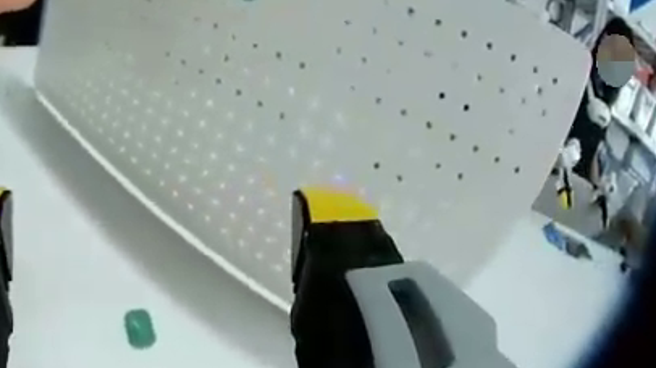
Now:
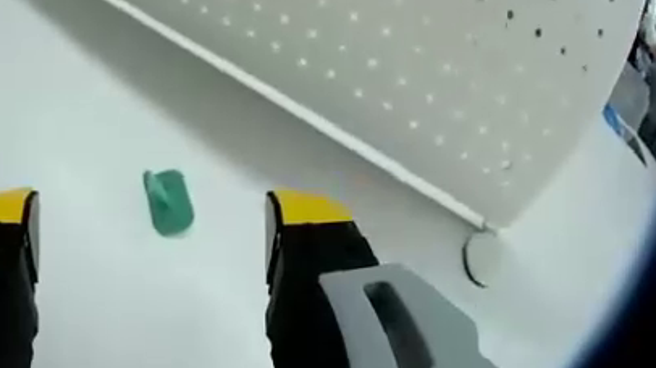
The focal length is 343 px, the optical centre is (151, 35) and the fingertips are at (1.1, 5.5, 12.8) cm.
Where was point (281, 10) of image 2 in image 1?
[249, 174]
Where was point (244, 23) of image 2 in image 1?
[211, 196]
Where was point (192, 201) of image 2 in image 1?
[155, 330]
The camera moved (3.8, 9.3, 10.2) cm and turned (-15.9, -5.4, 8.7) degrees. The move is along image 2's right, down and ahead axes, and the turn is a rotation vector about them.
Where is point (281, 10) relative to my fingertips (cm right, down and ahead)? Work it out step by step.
Same point in image 1: (249, 174)
Lens distortion: too large to triangulate
Depth ≈ 25.1 cm
Right of the camera ≈ 10.1 cm
Down from the camera ≈ -1.9 cm
From the fingertips = (right, down, depth) − fingertips = (10.1, -1.9, 25.1) − (1.1, 5.5, 12.8) = (9.0, -7.4, 12.3) cm
If I closed now, would that point be between the fingertips? no
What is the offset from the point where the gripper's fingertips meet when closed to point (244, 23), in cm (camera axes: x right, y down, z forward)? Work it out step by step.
Same point in image 1: (211, 196)
Lens distortion: too large to triangulate
Depth ≈ 28.2 cm
Right of the camera ≈ 7.9 cm
Down from the camera ≈ -1.0 cm
From the fingertips = (right, down, depth) − fingertips = (7.9, -1.0, 28.2) − (1.1, 5.5, 12.8) = (6.8, -6.5, 15.4) cm
If I closed now, would that point be between the fingertips? no
